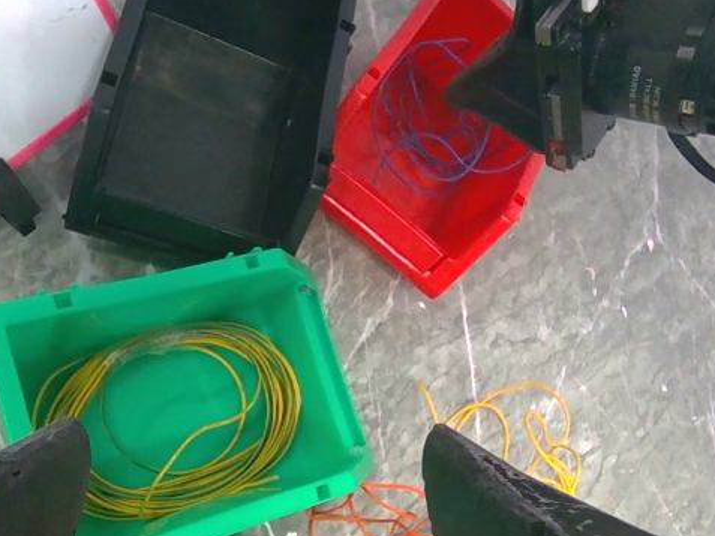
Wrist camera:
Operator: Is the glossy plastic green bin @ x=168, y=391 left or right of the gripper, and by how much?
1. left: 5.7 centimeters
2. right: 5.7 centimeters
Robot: 1.
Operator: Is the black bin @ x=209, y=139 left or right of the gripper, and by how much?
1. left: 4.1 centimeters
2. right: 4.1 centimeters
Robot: 1.
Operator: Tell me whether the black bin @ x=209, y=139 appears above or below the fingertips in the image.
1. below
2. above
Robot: 2.
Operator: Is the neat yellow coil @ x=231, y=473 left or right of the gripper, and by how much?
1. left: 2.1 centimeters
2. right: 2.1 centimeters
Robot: 1.
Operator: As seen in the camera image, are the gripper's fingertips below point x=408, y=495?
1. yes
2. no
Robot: 2.
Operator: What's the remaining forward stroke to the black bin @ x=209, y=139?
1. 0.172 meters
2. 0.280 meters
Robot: 2.
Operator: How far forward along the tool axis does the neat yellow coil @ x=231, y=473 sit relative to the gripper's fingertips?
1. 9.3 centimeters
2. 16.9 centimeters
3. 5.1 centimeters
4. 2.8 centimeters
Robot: 1.
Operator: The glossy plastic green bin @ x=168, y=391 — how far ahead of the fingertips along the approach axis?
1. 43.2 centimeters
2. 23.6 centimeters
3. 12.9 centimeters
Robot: 3.
